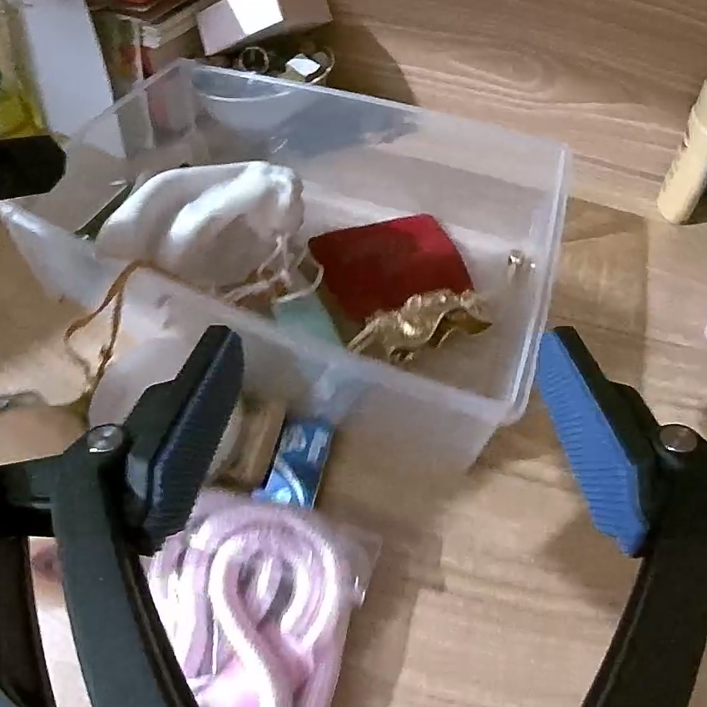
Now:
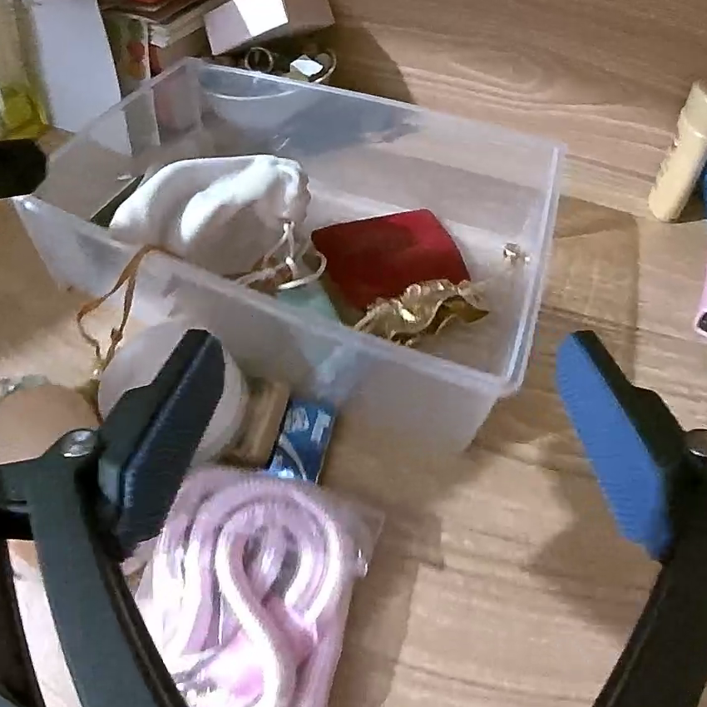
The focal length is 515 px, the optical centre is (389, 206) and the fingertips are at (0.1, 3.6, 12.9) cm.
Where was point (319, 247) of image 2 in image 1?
[317, 255]
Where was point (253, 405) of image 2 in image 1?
[248, 423]
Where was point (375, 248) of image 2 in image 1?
[375, 255]
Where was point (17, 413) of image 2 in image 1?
[11, 430]
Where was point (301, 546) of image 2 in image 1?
[297, 571]
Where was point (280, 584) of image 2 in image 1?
[276, 609]
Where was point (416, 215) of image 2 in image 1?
[417, 219]
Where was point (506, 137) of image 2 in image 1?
[507, 137]
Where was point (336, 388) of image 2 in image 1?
[335, 404]
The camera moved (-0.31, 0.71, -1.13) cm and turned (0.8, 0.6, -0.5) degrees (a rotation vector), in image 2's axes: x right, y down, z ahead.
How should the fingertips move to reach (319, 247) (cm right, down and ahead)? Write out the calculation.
Same point in image 1: (317, 255)
Lens distortion: small
Corrected for the turn = (317, 255) rotated by (-0.8, -0.6, 0.5) degrees = (311, 262)
Shift in y = 262 − 247 = 15 px
Pixels from centre = 262 − 206 = 56 px
Depth = (focal length × move down − pixels from centre × move ahead) / shift = (515 × 0.71 − 56 × (-1.13)) / 15 = (365.65 − (-63.28)) / 15 = 428.93 / 15 = 28.6 cm
Right of the camera = (x − centre x) × depth / focal length = (319 − 389) × 28.6 / 515 = -3.9 cm
Down from the camera = (y − centre y) × depth / focal length = (247 − 206) × 28.6 / 515 = 2.3 cm
Offset = (right, down, depth) − fingertips = (-3.9, 2.3, 28.6) − (0.1, 3.6, 12.9) = (-4.0, -1.3, 15.7) cm
Is that point where the fingertips would close? no
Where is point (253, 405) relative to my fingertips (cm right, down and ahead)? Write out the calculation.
Same point in image 1: (248, 423)
Lens distortion: too large to triangulate
Estimated depth ≈ 21.0 cm
Right of the camera ≈ -6.0 cm
Down from the camera ≈ 8.8 cm
Offset = (right, down, depth) − fingertips = (-6.0, 8.8, 21.0) − (0.1, 3.6, 12.9) = (-6.1, 5.2, 8.1) cm
Is that point where the fingertips would close? no
